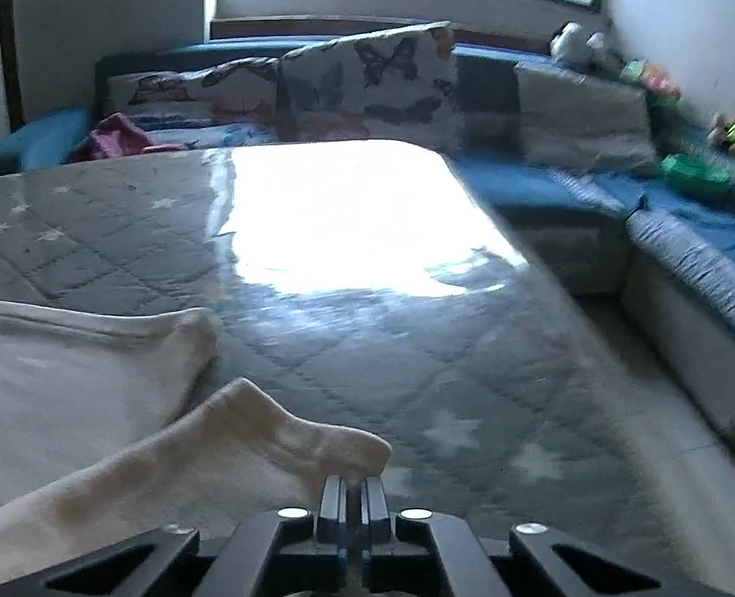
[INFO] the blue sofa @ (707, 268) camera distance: 3.7 ft
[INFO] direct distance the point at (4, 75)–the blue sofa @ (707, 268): 8.0 ft
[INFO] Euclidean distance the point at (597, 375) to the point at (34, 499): 0.8 ft
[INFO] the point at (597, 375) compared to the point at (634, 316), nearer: The point at (597, 375)
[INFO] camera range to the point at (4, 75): 5.2 ft
